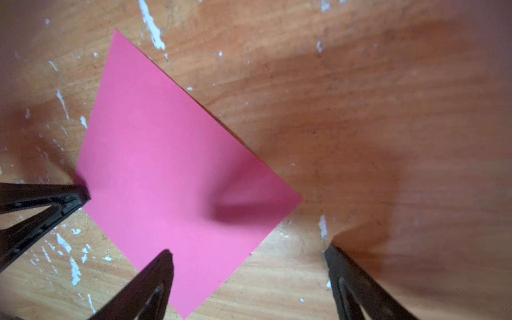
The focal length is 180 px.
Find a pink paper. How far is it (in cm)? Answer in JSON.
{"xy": [185, 195], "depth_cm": 12.0}
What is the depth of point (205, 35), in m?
0.093
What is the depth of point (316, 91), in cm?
8.3
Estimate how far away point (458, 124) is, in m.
0.069
